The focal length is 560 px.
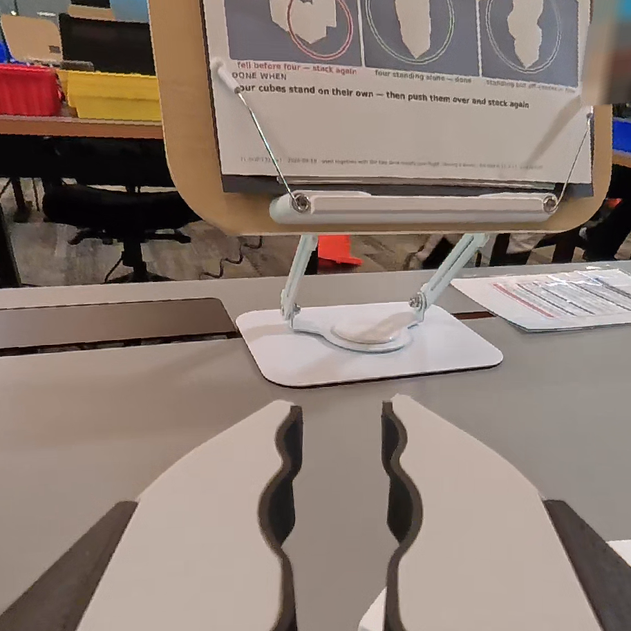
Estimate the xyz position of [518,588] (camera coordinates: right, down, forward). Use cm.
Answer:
(2.8, 3.8, 6.9)

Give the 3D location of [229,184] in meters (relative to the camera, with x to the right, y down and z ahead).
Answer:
(-0.052, -0.074, 0.381)

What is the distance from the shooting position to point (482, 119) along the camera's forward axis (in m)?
0.433

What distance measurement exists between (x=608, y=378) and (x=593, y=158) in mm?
181

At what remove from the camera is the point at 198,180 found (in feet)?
1.261

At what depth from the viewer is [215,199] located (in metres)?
0.386

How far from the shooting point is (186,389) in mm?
435

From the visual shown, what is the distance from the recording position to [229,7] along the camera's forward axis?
39.5cm

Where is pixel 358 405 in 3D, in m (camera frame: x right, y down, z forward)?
(0.033, 0.073, 0.421)

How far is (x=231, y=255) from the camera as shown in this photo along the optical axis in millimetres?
3502

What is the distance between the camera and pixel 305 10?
0.407 metres

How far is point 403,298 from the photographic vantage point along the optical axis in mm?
667

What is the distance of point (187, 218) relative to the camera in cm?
217.7
